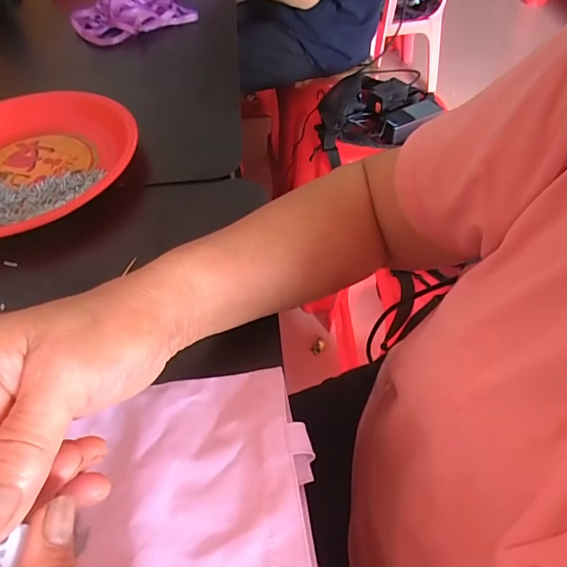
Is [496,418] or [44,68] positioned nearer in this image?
[496,418]

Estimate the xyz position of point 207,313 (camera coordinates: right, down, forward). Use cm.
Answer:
(-4.4, 1.6, 25.9)

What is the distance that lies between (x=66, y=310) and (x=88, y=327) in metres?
0.01

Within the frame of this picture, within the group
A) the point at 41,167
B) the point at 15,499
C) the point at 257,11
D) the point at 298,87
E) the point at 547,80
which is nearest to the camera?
the point at 15,499

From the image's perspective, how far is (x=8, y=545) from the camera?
0.17 meters

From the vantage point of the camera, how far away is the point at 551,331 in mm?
196

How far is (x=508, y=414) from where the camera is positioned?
8.23 inches

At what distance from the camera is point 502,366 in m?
0.21

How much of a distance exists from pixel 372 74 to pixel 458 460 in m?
1.01

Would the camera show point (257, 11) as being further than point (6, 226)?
Yes

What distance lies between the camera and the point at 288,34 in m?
1.00

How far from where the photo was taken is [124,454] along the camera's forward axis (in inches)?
10.62

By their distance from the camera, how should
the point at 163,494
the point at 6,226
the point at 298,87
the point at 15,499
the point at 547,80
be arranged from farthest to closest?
the point at 298,87
the point at 6,226
the point at 163,494
the point at 547,80
the point at 15,499

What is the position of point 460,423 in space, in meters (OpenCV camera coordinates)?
(0.084, 0.065, 0.227)

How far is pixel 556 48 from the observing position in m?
0.21

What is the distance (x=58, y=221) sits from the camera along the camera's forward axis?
0.39 m

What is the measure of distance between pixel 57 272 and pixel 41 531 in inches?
9.90

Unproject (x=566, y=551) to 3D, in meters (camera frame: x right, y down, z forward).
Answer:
(0.109, 0.102, 0.190)

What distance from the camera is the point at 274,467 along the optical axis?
25.4cm

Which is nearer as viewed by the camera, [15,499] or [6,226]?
[15,499]

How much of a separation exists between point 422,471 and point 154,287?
0.575ft

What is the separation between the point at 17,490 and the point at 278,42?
3.527 ft

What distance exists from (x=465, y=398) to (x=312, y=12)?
993 mm
